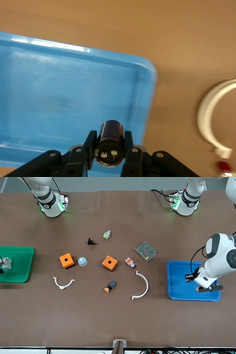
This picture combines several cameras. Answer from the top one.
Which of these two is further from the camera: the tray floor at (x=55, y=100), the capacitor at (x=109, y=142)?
The tray floor
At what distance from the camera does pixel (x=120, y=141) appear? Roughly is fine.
133mm
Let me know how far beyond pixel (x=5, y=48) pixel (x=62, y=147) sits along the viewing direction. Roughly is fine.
46mm
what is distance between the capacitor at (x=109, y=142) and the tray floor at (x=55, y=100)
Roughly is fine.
212mm
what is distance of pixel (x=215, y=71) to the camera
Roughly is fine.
302mm
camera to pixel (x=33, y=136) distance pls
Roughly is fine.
311mm
